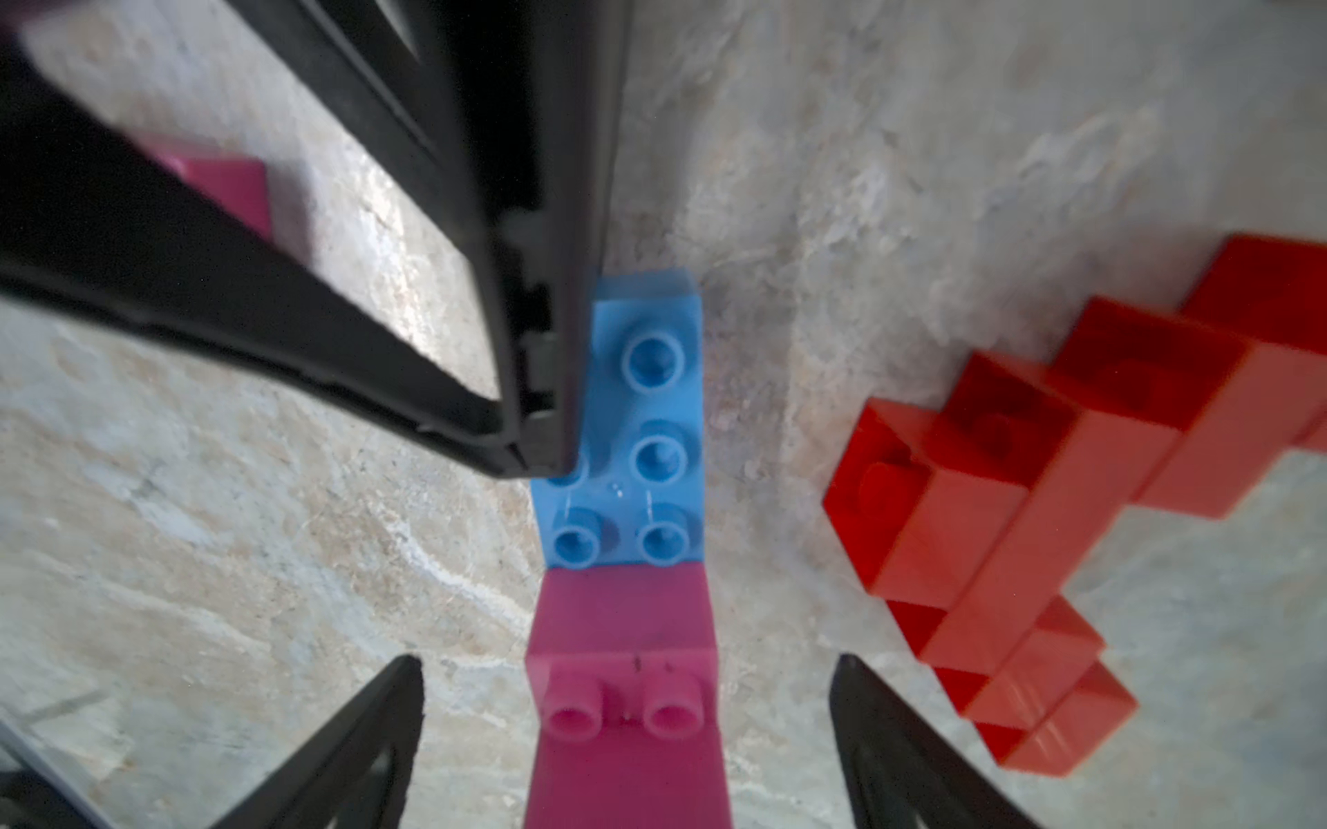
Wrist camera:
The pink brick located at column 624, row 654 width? Approximately 0.032 m.
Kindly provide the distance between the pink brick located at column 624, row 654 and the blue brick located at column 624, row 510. Approximately 0.022 m.
